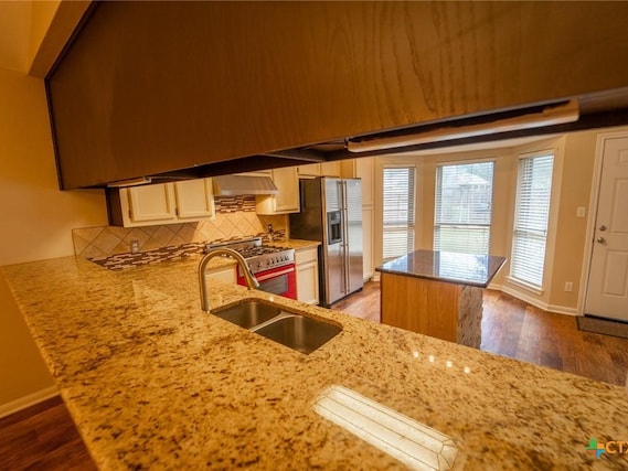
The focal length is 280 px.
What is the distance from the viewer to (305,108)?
1.82 feet

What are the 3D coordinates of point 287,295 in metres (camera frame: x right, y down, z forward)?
(-0.29, 0.67, 3.20)

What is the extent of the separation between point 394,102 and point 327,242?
10.6 ft

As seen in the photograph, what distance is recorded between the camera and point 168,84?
872 mm

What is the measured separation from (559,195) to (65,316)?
14.9ft

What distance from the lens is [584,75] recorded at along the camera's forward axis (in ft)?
0.99

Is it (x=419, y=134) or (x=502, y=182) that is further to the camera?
(x=502, y=182)

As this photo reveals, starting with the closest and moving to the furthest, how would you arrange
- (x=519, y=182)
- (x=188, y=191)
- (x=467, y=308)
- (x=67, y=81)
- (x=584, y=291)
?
(x=67, y=81)
(x=467, y=308)
(x=188, y=191)
(x=584, y=291)
(x=519, y=182)

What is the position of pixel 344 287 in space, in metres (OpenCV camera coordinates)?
(0.45, 0.74, 3.99)

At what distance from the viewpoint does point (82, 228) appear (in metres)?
2.48

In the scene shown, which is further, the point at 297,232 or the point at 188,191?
the point at 297,232

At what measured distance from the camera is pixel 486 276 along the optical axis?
6.69 ft

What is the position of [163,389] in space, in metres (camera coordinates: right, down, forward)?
(-0.36, 0.38, 0.71)

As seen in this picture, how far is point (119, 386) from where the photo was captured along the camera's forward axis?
0.73 metres

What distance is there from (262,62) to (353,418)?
773mm

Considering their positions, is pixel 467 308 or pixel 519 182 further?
pixel 519 182

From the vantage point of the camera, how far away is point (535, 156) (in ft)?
11.8

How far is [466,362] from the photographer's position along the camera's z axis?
839 mm

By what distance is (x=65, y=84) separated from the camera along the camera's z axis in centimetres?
174

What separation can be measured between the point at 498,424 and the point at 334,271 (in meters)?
3.26

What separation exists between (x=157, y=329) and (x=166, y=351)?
202 mm

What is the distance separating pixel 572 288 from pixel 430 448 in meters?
4.01

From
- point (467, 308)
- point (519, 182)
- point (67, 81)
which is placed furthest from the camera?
point (519, 182)
